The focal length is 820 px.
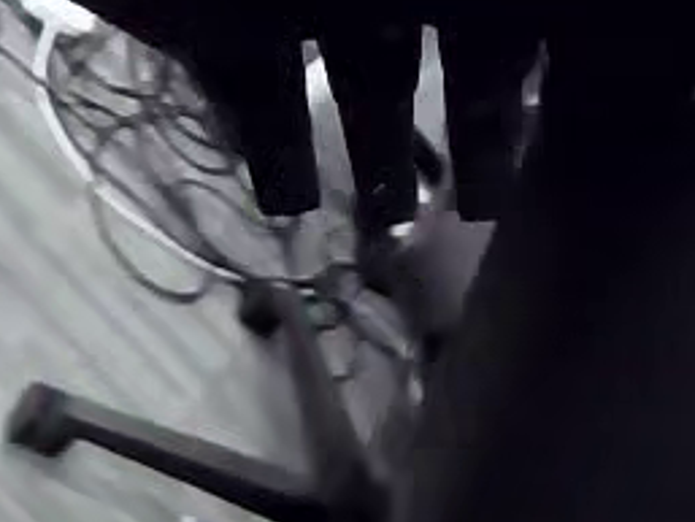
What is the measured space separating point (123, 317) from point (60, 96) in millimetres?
266

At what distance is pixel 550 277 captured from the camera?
6.4 centimetres

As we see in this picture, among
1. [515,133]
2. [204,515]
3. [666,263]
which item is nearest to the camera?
[666,263]

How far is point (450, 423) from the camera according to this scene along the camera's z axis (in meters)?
0.076

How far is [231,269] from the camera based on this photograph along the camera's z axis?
43.27 inches

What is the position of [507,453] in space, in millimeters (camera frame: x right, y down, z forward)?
(14, 17, 70)

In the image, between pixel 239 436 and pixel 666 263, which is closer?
pixel 666 263

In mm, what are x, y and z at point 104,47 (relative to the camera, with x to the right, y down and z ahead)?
(-296, -264, 1074)

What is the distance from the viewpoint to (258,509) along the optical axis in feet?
2.713

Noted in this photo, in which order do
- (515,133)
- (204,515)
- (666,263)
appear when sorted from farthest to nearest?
1. (204,515)
2. (515,133)
3. (666,263)

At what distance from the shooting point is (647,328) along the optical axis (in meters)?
0.060

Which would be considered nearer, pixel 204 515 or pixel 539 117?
pixel 539 117

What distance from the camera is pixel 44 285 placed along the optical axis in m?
0.866

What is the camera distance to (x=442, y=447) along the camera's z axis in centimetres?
7.7

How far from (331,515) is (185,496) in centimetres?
17.9

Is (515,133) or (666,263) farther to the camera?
(515,133)

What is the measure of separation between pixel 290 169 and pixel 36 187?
83.2 cm

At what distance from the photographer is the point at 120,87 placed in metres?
1.068

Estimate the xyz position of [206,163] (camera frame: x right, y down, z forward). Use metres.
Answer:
(-0.186, -0.131, 1.149)

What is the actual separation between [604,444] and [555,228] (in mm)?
18

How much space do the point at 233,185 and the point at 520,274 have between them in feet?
3.703

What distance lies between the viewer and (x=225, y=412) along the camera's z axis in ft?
3.244

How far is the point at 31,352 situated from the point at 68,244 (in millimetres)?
132
